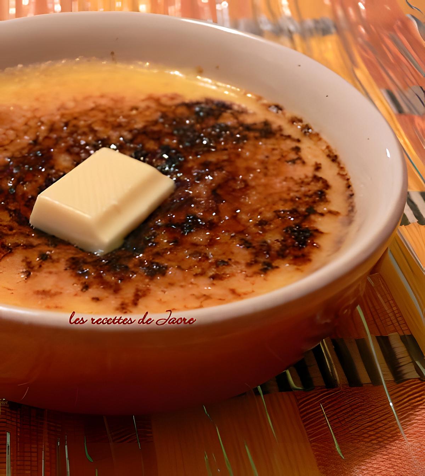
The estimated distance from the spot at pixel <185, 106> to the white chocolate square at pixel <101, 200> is six centimetres.
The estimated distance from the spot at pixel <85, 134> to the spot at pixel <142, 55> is four centimetres.
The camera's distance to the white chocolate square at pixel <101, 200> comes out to nineteen centimetres.
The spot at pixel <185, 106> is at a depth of twenty-three centimetres.
